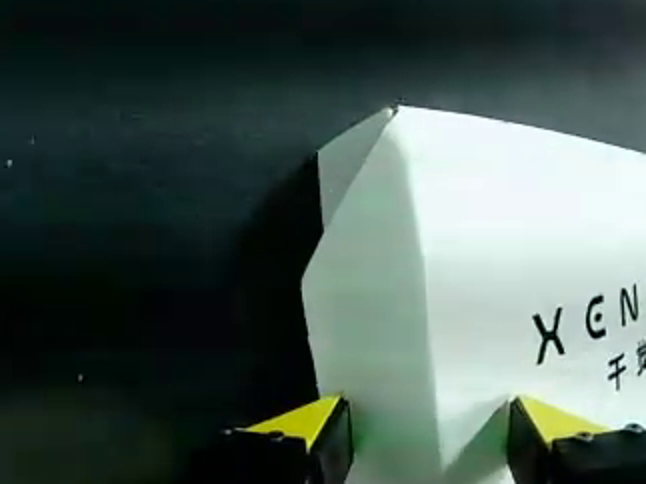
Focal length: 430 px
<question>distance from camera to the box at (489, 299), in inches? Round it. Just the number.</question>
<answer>4</answer>
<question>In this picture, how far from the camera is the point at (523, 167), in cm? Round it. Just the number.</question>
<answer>11</answer>
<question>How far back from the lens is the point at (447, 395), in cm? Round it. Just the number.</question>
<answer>9</answer>
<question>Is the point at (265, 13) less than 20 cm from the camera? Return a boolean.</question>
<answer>True</answer>
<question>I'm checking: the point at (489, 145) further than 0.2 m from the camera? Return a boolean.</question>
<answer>False</answer>
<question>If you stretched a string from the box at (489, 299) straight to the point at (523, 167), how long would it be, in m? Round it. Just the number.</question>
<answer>0.04</answer>
